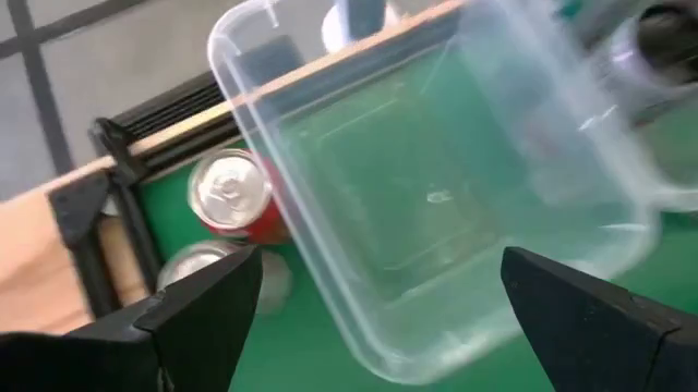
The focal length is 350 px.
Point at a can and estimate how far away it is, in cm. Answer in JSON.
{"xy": [231, 201], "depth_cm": 24.6}
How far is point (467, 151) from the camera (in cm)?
36.9
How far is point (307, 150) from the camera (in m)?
0.372
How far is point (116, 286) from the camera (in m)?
0.346
